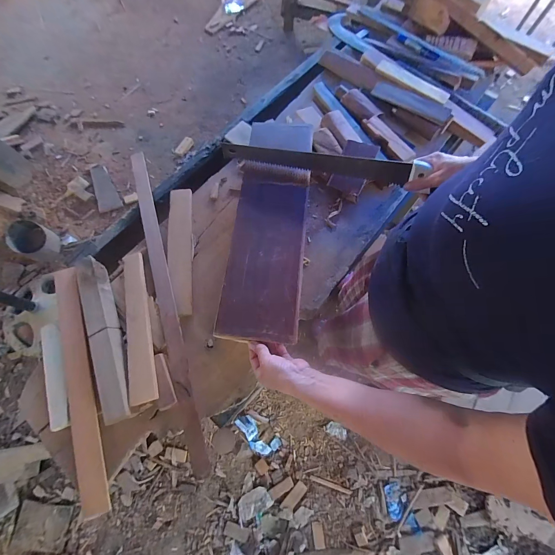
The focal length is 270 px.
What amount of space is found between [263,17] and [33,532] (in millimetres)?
3230

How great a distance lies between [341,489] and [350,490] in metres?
0.033

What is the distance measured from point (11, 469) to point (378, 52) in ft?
6.354

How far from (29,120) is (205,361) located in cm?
221.8

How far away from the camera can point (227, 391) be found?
54.5cm

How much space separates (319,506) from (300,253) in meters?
1.085

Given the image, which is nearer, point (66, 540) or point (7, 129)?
point (66, 540)

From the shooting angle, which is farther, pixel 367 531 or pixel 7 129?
pixel 7 129

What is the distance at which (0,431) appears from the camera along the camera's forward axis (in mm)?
1167

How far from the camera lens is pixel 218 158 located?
2.495ft

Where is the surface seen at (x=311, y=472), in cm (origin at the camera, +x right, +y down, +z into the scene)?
(13.5, 78.2, 110.3)

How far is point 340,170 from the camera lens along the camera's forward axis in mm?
558

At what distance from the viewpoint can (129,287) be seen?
596 mm

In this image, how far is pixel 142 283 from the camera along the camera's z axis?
1.994 feet

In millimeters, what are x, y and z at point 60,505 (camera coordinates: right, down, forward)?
(-835, 877, 1057)

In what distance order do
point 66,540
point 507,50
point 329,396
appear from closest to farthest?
point 329,396 < point 507,50 < point 66,540

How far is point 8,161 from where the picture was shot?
1462 millimetres

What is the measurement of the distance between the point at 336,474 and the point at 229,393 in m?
0.851

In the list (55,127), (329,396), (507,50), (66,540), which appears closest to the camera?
(329,396)

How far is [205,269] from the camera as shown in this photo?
2.100ft

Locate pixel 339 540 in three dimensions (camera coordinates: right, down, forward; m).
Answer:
(0.234, 0.987, 1.031)

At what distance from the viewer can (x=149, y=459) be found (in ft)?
3.642

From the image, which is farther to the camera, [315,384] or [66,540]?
[66,540]
